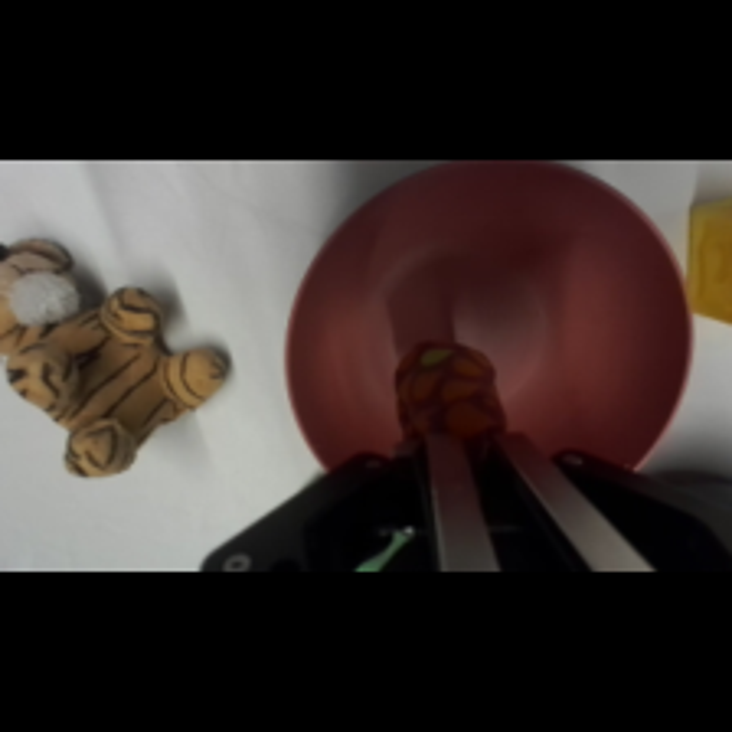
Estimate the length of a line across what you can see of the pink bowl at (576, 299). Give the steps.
Physical size ≈ 16.7 cm
Edges: (292, 315), (687, 315)
Size in pixels = 687 - 292 = 395 px
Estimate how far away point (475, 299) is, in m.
0.217
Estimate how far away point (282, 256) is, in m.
0.223
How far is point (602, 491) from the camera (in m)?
0.097
